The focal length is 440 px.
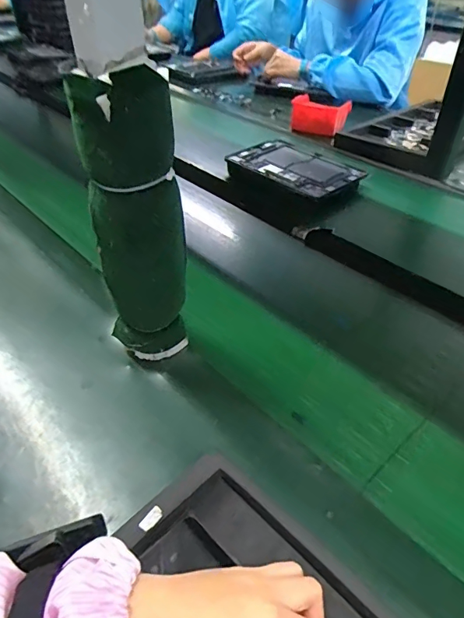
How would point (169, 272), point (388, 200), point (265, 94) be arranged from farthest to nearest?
point (265, 94) → point (388, 200) → point (169, 272)

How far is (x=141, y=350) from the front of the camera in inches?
19.44

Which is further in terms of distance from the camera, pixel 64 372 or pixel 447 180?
pixel 447 180

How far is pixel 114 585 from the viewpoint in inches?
10.31

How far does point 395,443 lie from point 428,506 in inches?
2.54

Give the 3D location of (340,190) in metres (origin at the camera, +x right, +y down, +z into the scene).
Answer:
(0.191, -0.209, 0.767)

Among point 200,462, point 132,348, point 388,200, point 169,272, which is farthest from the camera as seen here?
point 388,200

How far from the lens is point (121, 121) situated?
0.318m

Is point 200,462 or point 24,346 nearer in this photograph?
point 200,462

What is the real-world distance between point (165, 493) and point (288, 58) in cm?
118.5

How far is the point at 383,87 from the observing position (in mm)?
1135

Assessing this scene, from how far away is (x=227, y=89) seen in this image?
1232mm

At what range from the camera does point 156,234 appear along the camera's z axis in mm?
409

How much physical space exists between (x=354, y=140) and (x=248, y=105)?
1.131 feet

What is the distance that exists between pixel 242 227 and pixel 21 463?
1.561 ft

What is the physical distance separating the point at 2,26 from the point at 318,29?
100.4 centimetres

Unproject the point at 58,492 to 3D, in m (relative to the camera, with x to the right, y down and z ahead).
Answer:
(-0.160, 0.169, 0.403)

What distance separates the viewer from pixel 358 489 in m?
0.402

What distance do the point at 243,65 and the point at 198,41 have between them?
0.402m

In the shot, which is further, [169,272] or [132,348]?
[132,348]

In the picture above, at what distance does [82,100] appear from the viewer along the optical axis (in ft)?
0.984

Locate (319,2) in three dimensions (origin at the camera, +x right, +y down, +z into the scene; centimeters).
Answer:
(24.0, -84.1, 119.9)

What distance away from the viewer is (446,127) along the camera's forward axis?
2.542ft
